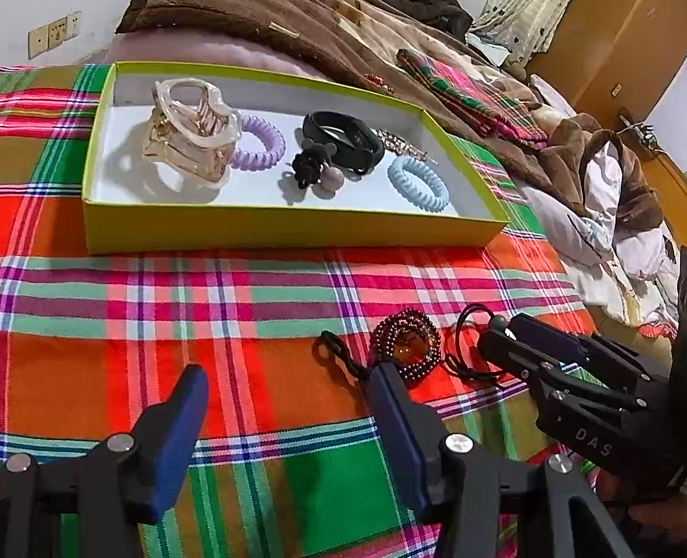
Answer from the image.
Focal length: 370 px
the spot at pixel [452, 454] camera depth = 7.6 cm.
the spot at pixel [121, 302] camera depth = 13.1 cm.
the spot at pixel [166, 497] camera depth = 6.5 cm.
